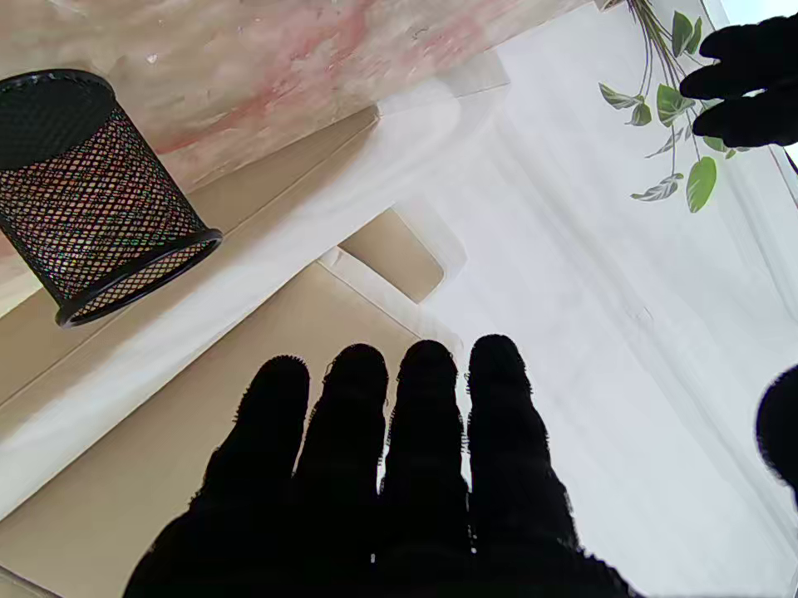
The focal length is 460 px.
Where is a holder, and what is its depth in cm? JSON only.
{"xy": [71, 195], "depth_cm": 21.2}
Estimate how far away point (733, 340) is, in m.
0.863
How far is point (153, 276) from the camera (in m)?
0.259
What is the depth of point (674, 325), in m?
0.795
